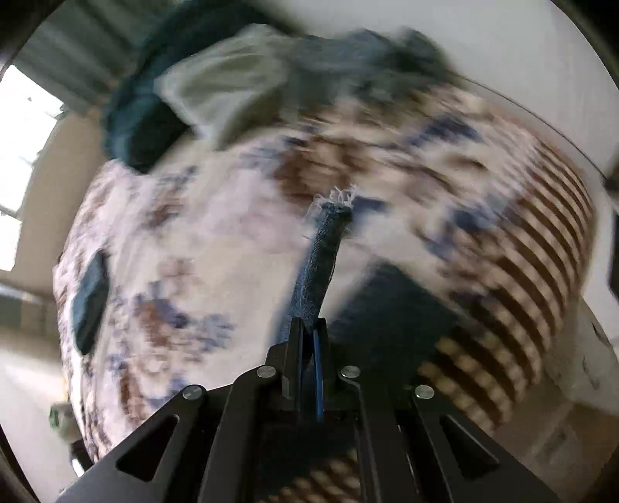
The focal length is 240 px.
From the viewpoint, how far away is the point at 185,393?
6.3cm

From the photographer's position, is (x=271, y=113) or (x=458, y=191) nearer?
(x=458, y=191)

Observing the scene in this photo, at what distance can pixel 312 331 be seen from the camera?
110 millimetres

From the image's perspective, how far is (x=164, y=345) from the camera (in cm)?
21.5

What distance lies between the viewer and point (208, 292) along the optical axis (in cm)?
20.4

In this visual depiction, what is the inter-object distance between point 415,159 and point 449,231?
0.220ft

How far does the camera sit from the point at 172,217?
0.277 metres

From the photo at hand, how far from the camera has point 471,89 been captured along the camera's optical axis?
155 mm

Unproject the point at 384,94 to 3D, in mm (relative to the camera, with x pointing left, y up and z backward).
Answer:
(-80, 176, -193)

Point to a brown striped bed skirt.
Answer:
[522, 271]

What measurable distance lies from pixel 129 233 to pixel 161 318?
0.764 ft

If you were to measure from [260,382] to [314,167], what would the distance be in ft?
0.590

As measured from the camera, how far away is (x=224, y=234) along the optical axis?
0.713 ft

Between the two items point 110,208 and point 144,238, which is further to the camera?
point 110,208

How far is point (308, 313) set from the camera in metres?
0.114

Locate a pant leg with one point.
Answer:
(320,263)

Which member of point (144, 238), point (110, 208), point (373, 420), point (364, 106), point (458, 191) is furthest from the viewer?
point (110, 208)

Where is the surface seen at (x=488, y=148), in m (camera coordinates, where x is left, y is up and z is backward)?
(-0.150, 0.095, -0.138)

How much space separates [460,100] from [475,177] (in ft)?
0.346
